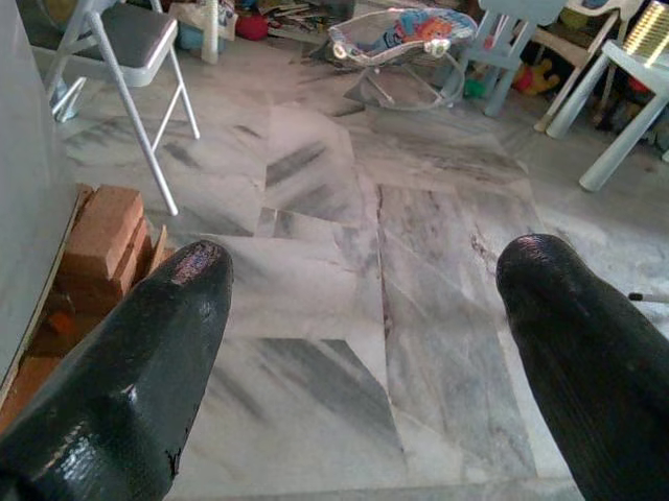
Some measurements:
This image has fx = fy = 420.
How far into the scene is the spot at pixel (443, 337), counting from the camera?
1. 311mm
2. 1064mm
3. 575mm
2.

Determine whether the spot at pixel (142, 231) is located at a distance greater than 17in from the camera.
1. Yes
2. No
1.

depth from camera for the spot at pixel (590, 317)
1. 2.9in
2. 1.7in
1.

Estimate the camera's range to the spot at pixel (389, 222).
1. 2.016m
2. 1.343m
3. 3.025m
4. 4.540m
2.

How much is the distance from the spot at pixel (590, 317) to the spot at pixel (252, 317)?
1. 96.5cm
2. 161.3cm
1.

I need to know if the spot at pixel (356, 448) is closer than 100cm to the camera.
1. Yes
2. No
1.

